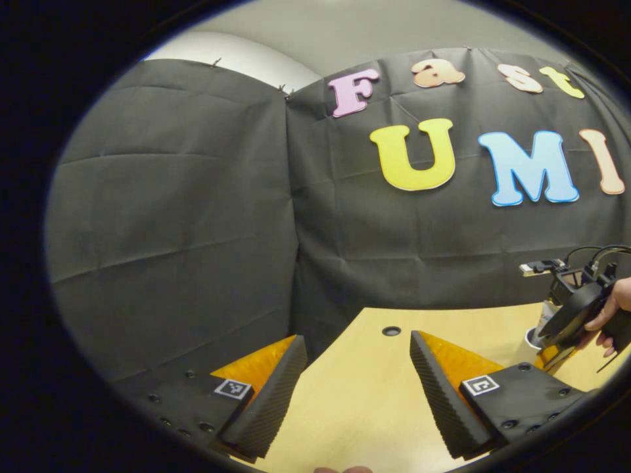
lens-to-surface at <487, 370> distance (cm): 5.6
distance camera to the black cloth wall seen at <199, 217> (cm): 86.1
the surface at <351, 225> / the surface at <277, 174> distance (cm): 59.4
